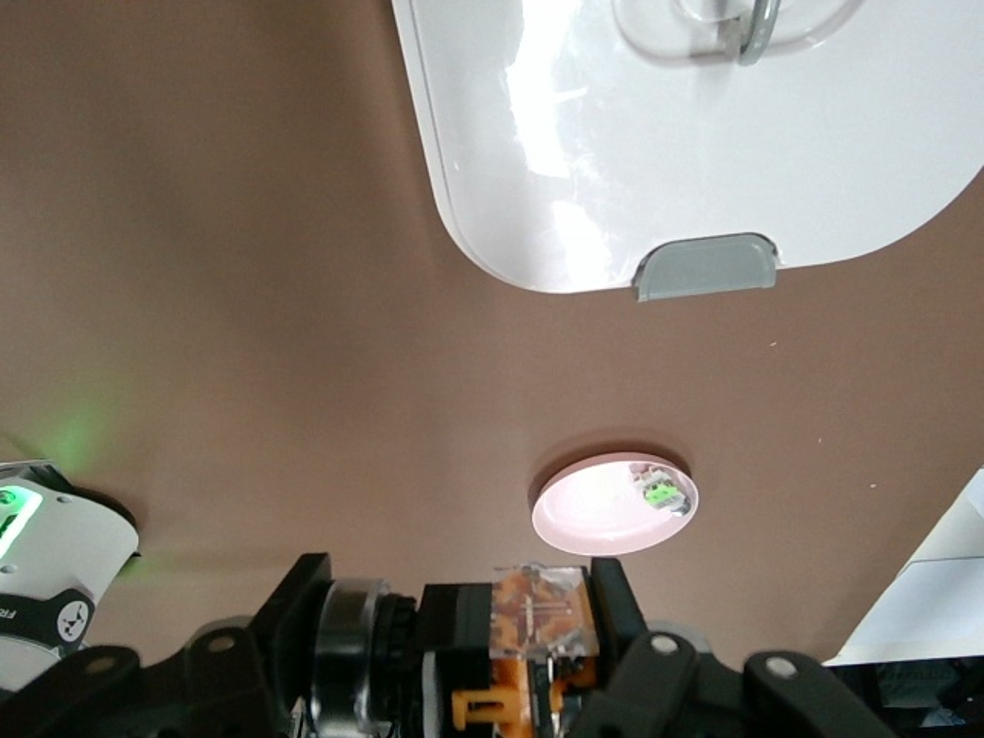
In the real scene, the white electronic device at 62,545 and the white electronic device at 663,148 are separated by 65.7 cm, point to point.
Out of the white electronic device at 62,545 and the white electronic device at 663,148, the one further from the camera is the white electronic device at 62,545.
